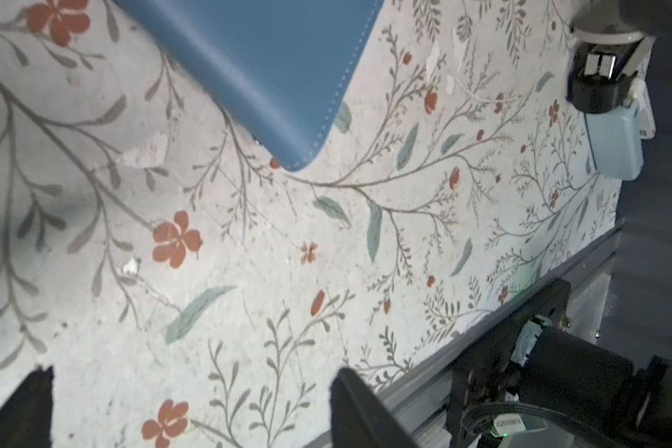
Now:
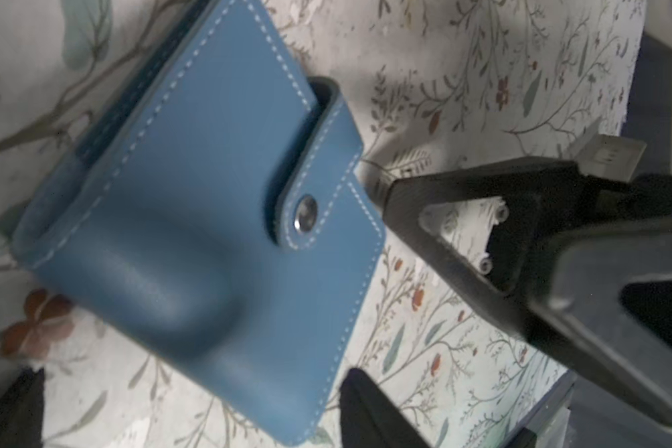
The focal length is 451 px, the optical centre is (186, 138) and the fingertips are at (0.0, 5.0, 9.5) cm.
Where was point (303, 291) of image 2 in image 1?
[298, 11]
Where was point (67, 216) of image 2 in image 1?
out of view
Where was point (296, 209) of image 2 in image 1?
out of view
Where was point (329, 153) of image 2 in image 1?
out of view
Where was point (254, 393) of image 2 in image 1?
[253, 101]
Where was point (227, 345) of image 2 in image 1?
[223, 45]
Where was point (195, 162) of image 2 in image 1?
out of view
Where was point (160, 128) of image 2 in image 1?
out of view
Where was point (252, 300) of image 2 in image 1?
[245, 4]
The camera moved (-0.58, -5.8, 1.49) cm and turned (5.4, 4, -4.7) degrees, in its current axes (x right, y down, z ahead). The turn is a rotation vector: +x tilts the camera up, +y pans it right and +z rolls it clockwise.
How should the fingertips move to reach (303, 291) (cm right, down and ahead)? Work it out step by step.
In image 1: (298, 11)
Lens distortion: small
With the camera's turn undone = (298, 11) rotated by (-5.4, -4, 4.7) degrees = (271, 65)
Parallax in y = 65 - 291 = -226 px
Pixels from centre = 65 - 138 = -73 px
Depth = (focal length * move down - pixels from centre * move ahead) / parallax = (451 * (-5.8) - (-73) * 1.49) / (-226) = (-2615.8 - (-108.77)) / (-226) = -2507.03 / (-226) = 11.1 cm
Right of the camera ~ 2.9 cm
Down from the camera ~ 3.5 cm
From the fingertips = (right, down, depth) - fingertips = (2.9, 3.5, 11.1) - (0.0, 5.0, 9.5) = (2.9, -1.5, 1.6) cm
Between the fingers? no
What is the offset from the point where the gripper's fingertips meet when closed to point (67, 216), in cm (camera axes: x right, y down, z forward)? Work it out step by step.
In image 1: out of view, so can't triangulate
Depth by eye ~ 7.8 cm
Right of the camera = (x - centre x) * depth / focal length = (67 - 186) * 7.8 / 451 = -2.1 cm
Down from the camera = (y - centre y) * depth / focal length = (216 - 138) * 7.8 / 451 = 1.3 cm
From the fingertips = (right, down, depth) - fingertips = (-2.1, 1.3, 7.8) - (0.0, 5.0, 9.5) = (-2.1, -3.7, -1.7) cm
Between the fingers? no
